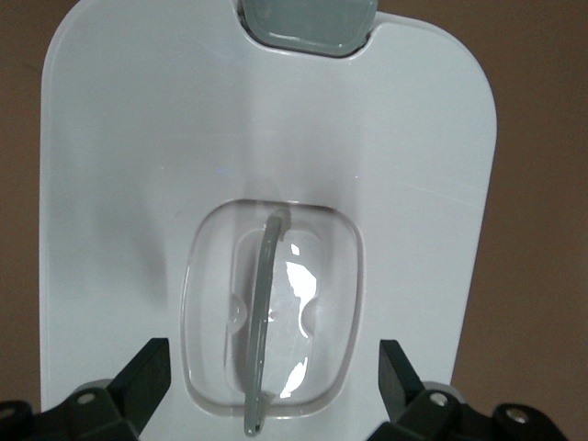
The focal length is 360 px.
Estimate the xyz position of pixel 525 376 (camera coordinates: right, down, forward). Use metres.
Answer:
(0.271, 0.180, 0.418)

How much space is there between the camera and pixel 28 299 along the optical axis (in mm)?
313

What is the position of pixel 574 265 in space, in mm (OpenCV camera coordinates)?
(316, 46, 401)

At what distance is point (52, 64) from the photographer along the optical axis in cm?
15.9

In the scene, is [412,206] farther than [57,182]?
Yes

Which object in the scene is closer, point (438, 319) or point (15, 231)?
point (438, 319)

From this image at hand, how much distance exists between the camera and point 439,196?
0.647ft

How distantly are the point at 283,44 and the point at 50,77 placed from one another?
0.107 meters

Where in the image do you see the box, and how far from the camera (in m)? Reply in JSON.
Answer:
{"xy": [138, 184], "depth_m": 0.173}

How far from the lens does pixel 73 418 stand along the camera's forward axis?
3.78 inches

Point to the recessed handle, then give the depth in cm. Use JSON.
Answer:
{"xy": [262, 322], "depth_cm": 19.0}

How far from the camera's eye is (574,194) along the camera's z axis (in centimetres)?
38.6

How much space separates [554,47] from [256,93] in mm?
350

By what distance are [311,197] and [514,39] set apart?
310 mm

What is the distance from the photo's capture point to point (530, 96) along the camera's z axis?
1.177ft

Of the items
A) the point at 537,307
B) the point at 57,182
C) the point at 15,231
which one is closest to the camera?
the point at 57,182

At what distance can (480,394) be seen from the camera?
412mm

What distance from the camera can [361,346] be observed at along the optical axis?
208 millimetres

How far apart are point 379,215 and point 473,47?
255 mm
